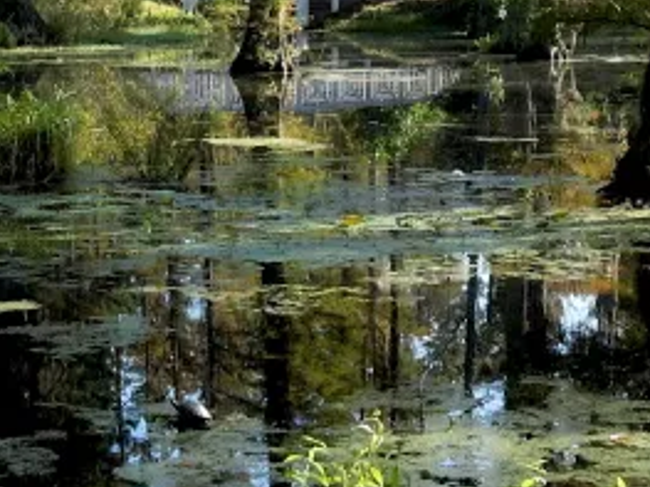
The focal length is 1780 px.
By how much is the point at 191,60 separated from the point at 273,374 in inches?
936

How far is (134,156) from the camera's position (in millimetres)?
16140

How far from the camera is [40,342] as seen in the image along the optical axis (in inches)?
332

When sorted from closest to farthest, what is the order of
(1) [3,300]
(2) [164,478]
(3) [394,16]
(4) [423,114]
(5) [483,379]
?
(2) [164,478] < (5) [483,379] < (1) [3,300] < (4) [423,114] < (3) [394,16]

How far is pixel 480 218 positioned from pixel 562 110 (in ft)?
32.7

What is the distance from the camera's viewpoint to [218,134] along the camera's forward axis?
18157mm

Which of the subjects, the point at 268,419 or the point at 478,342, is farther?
the point at 478,342

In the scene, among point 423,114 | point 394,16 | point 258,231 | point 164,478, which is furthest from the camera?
point 394,16

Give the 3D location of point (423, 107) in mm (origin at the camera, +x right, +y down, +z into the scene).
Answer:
(1246, -1714, 22402)

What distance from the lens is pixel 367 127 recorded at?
1946cm

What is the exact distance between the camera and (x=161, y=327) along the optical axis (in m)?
8.83

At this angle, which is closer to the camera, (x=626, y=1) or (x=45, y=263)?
(x=45, y=263)

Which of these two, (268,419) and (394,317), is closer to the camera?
(268,419)

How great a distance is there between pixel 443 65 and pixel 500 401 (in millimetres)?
25100

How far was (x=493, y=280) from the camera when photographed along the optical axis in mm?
10157

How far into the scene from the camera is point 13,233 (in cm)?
1184

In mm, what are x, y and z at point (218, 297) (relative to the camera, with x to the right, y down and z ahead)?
(-576, 295, 9640)

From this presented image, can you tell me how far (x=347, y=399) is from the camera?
7432 mm

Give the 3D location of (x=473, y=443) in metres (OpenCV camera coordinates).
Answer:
(0.56, 0.75, 6.67)

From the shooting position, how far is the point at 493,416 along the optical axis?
7147 mm

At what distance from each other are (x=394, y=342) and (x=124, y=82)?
17.4 metres

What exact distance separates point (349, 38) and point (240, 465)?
122ft

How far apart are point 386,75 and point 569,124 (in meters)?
9.41
